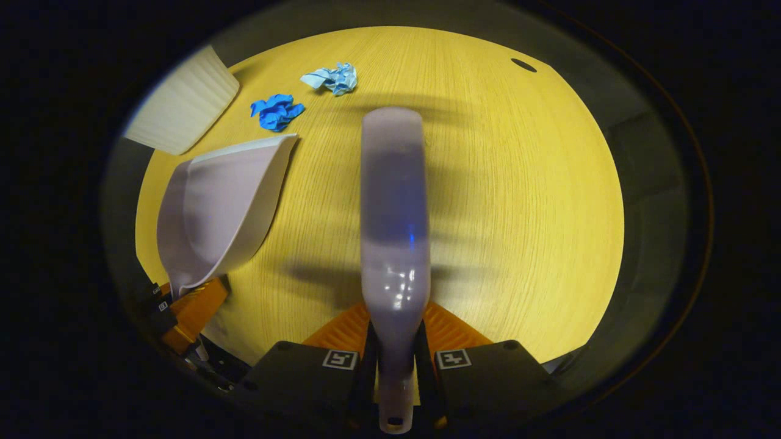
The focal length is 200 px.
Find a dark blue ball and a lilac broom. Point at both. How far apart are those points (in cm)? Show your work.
Dark blue ball: at (276, 111), depth ≈ 12.9 cm
Lilac broom: at (393, 207), depth ≈ 9.6 cm
Gap in the image plane ≈ 15.5 cm
Depth gap = 12.9 - 9.6 = 3.3 cm
Distance = sqrt(gap in the image plane^2 + depth gap^2) = sqrt(15.5^2 + 3.3^2) = 15.8 cm
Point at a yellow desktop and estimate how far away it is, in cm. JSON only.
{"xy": [518, 183], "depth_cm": 13.9}
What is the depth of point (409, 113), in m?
0.104
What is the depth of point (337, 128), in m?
0.151
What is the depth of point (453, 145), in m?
0.144
